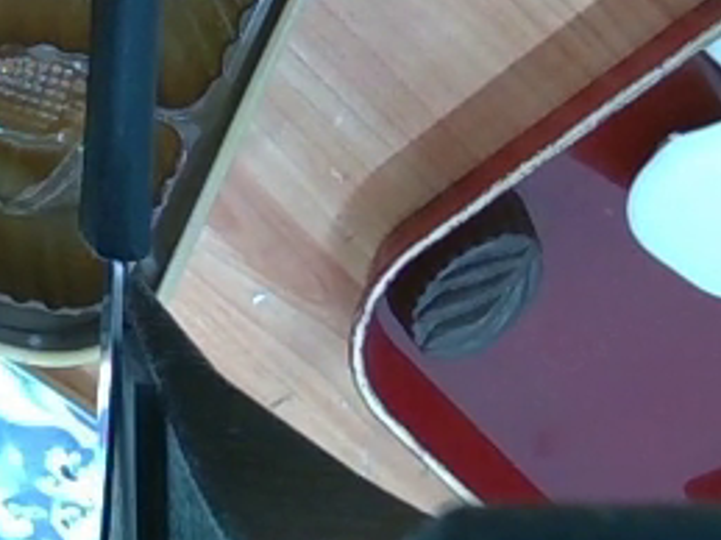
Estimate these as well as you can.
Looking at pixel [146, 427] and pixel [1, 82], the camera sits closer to pixel [146, 427].
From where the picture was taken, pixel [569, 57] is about 0.248 meters away.
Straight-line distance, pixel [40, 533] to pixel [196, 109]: 0.147 meters.
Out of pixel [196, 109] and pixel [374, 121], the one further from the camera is pixel [374, 121].
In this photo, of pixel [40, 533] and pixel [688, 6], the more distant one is pixel [40, 533].
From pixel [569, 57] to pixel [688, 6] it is 0.023 meters.
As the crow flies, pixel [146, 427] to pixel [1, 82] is 0.136 meters.
